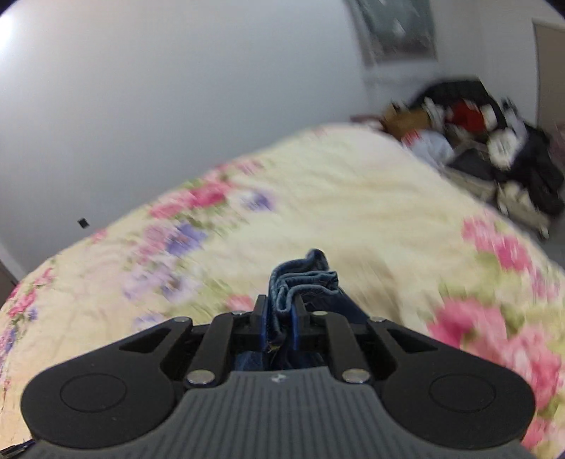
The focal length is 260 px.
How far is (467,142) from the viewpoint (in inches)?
55.08

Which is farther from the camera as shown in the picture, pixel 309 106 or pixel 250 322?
pixel 309 106

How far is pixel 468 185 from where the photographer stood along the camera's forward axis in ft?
3.820

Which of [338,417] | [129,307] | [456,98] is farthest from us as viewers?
[456,98]

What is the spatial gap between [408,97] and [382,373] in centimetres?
232.5

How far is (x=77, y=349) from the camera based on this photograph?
1.368ft

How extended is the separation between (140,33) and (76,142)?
0.882m

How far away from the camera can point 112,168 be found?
1.574 meters

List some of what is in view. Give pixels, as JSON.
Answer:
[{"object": "pants", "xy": [304, 282]}]

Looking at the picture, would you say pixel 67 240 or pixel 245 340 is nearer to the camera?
pixel 245 340

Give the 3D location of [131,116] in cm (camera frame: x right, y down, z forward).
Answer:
(-96.3, -79.4, 141.1)

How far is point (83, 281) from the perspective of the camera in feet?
1.953

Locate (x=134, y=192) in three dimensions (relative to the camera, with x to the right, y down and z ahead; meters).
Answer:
(-1.060, -0.334, 1.721)

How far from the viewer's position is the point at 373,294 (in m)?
0.333

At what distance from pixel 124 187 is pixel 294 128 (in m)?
1.294

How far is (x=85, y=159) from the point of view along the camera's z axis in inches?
58.15

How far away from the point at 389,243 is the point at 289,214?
0.210 m

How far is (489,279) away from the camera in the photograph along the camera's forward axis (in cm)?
26.7
